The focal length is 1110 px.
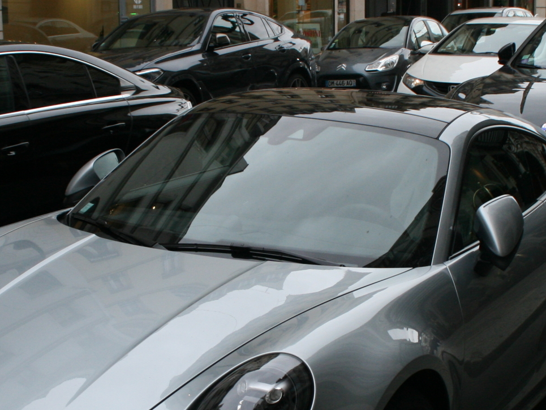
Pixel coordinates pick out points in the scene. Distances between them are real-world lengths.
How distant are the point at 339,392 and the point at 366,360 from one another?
0.52ft

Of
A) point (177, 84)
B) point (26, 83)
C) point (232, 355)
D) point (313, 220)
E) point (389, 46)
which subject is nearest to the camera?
point (232, 355)

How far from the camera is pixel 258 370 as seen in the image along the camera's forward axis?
2717 millimetres

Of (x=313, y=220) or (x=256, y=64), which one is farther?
(x=256, y=64)

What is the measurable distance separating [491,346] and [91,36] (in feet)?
57.6

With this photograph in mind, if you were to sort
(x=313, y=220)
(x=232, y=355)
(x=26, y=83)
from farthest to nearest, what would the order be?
(x=26, y=83), (x=313, y=220), (x=232, y=355)

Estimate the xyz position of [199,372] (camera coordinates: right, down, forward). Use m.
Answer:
(-0.18, 0.41, 2.73)

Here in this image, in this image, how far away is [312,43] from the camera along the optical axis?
2852 centimetres

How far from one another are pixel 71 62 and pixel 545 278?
14.4 ft

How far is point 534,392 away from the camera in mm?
4025

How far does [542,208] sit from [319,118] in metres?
0.94

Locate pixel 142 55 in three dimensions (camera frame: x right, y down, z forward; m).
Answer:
(-1.56, -1.78, 13.39)

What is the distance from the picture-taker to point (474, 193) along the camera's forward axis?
3815 mm

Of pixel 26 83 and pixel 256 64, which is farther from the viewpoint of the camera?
pixel 256 64

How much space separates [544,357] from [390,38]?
1427cm

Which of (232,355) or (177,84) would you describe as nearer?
(232,355)

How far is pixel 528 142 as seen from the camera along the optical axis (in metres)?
4.51

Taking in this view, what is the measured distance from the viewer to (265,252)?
11.3 ft

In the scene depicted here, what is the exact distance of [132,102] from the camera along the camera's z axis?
7.78 m

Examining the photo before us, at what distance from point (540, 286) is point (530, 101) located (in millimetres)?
3505

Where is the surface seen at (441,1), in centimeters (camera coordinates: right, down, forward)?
(531, -641, 3518)

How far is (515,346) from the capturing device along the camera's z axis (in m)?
3.77

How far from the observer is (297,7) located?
27236 millimetres
